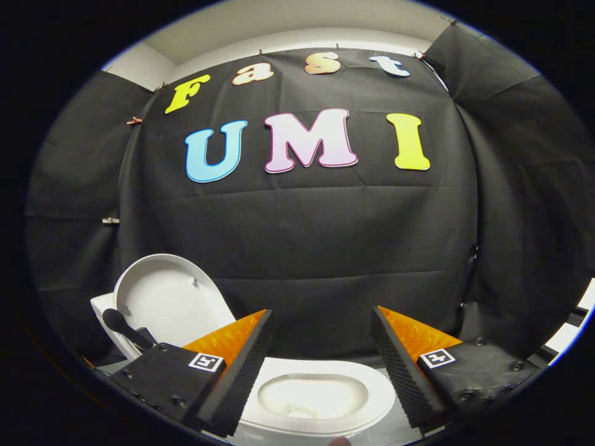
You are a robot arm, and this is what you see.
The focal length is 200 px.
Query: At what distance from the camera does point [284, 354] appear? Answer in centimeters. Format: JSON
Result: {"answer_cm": 72.0}
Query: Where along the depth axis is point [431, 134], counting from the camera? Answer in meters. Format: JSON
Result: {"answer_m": 0.645}
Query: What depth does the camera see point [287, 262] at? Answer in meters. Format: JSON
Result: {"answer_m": 0.719}
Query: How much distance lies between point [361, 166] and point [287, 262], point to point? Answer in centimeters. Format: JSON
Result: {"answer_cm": 47.8}
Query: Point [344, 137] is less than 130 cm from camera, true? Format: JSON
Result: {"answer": true}
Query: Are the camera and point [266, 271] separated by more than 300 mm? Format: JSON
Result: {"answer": true}
